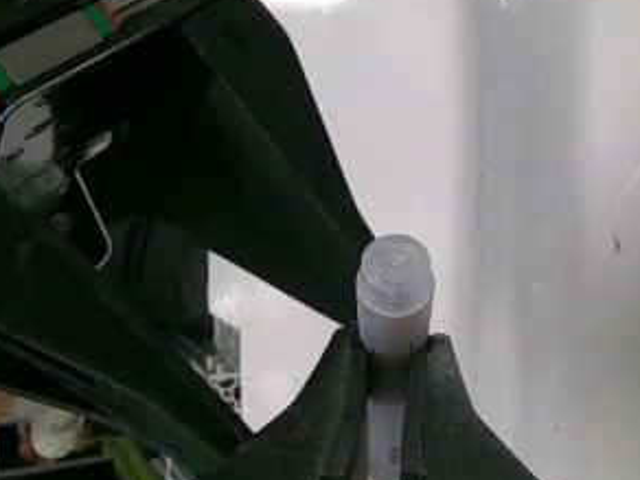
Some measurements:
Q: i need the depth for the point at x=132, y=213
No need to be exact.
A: 23 cm
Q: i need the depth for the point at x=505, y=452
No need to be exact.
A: 9 cm
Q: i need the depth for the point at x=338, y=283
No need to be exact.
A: 18 cm
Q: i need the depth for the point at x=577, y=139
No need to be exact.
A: 32 cm
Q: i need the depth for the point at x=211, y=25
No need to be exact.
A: 18 cm
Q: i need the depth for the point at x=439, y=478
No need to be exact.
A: 8 cm
